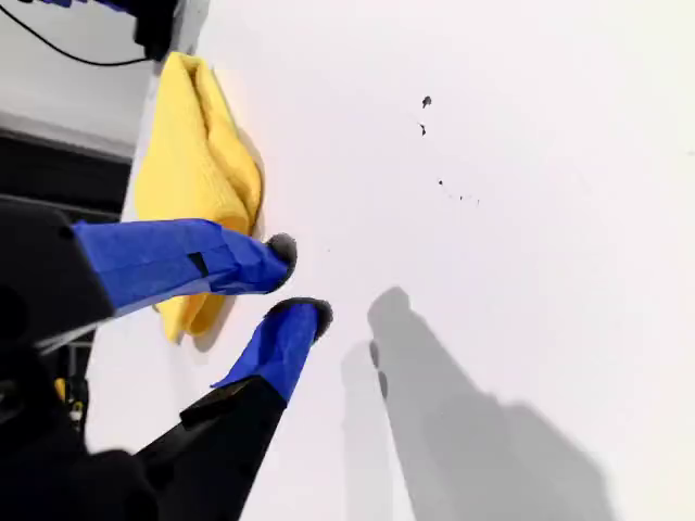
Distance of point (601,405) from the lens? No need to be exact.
4 inches.
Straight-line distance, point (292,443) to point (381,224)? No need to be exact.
Estimated: 4 inches.
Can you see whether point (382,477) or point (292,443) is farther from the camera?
Point (292,443) sits farther back.
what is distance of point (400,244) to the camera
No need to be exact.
Estimated at 6 inches.
